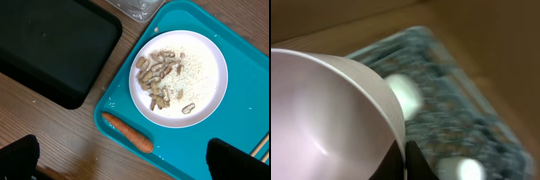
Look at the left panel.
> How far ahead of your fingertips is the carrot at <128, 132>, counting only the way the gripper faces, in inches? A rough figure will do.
Around 8 inches.
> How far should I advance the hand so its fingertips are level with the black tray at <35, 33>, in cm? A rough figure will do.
Around 27 centimeters.
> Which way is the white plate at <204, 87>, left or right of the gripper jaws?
Right.
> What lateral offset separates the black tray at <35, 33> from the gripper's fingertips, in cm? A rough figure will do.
Left by 17 centimeters.
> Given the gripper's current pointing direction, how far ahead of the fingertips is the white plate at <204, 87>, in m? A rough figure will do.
Around 0.24 meters.
